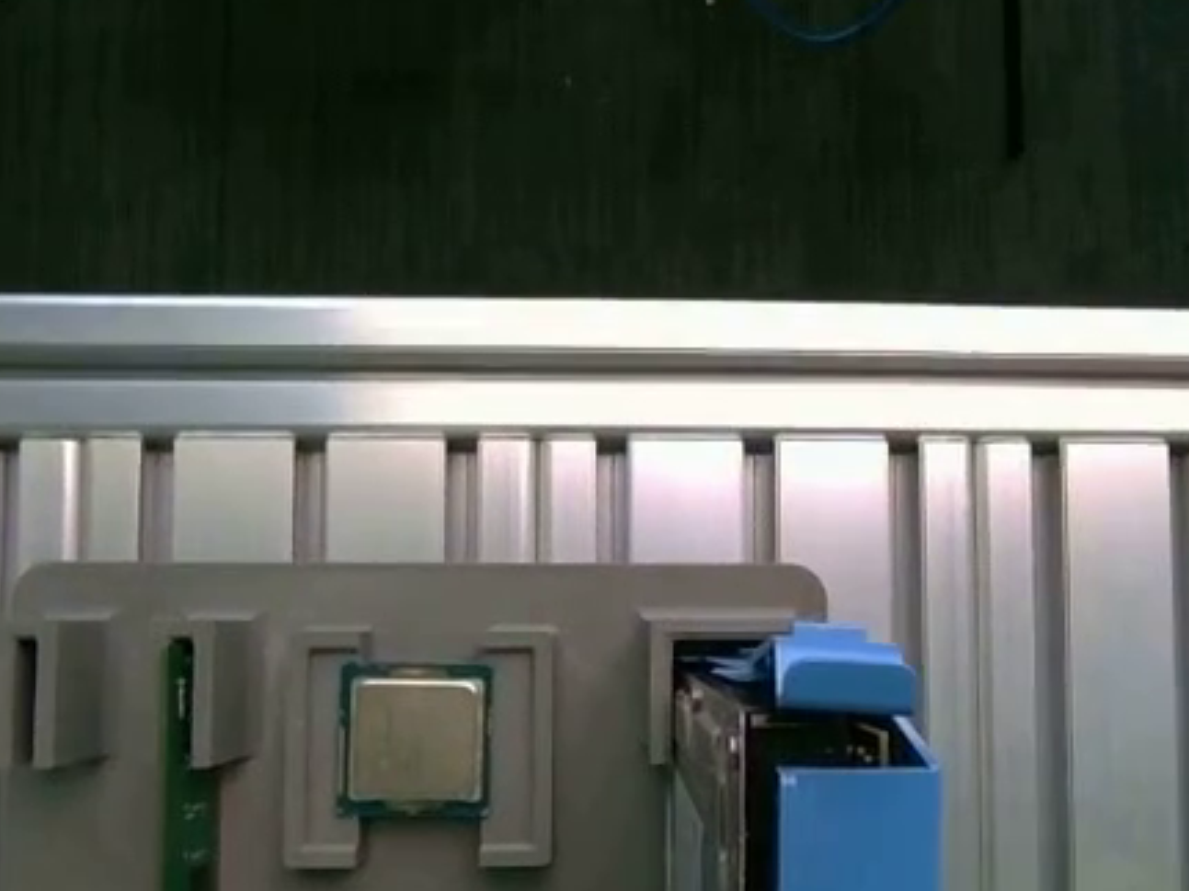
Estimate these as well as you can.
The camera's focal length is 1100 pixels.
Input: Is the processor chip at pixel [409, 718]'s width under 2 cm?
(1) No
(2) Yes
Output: 1
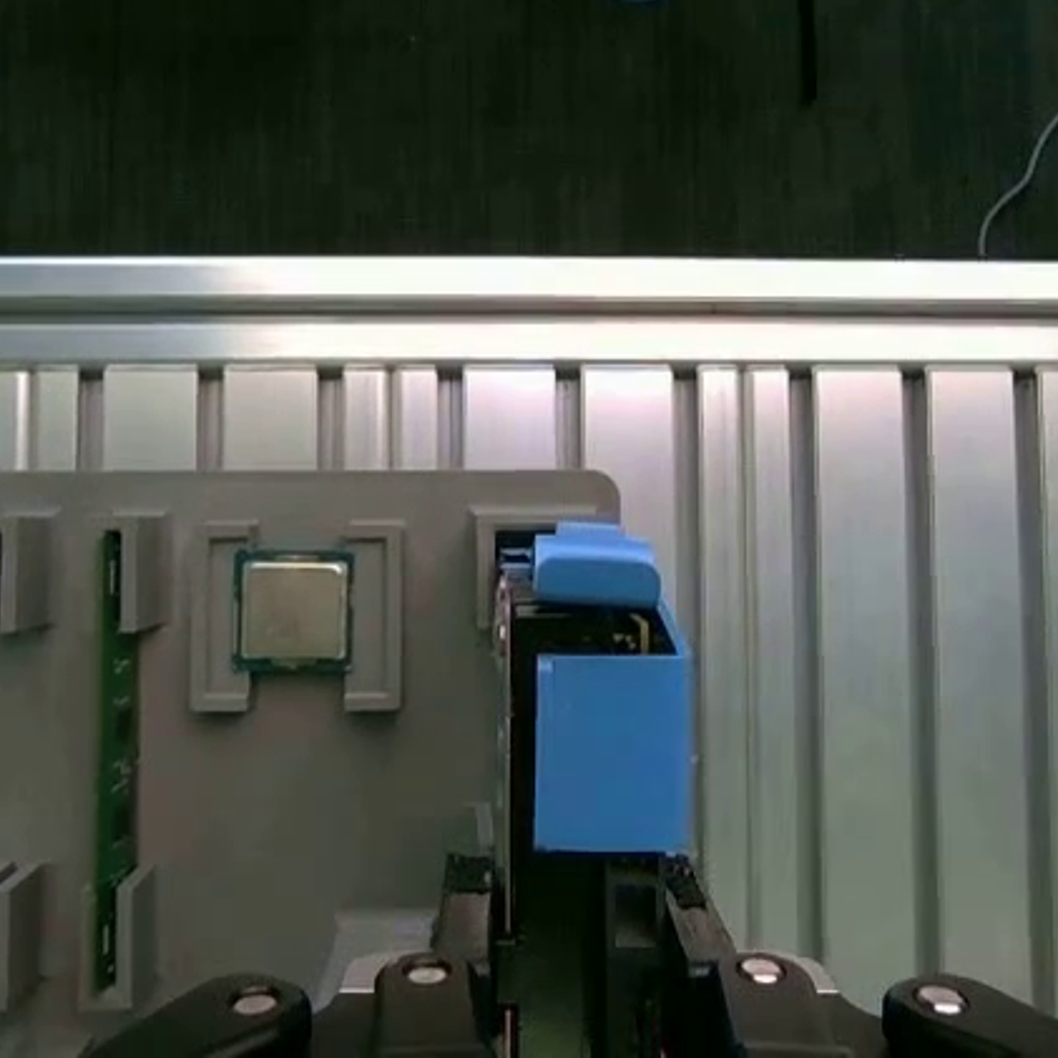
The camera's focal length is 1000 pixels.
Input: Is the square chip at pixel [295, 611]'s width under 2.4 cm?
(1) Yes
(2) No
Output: 2
